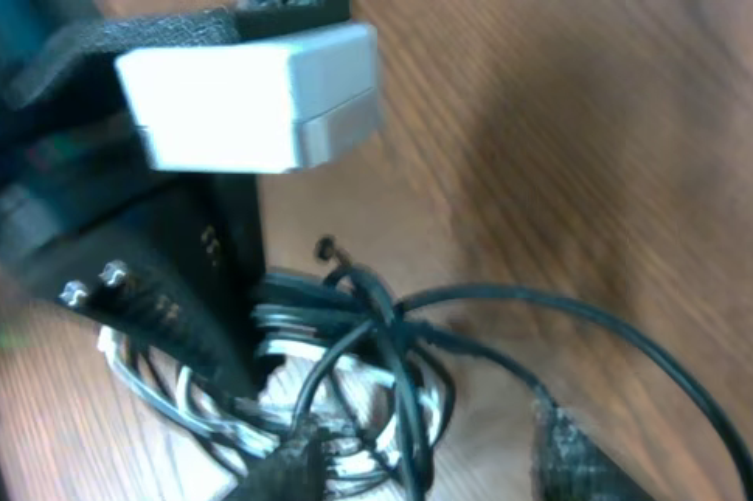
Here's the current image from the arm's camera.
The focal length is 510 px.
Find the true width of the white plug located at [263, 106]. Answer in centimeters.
That'd be about 2.4 centimeters.
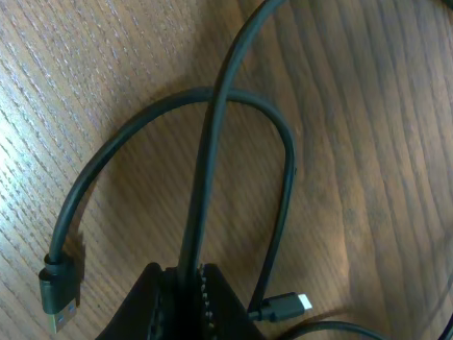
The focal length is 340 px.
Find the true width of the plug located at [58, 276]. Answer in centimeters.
That'd be about 1.4 centimeters.
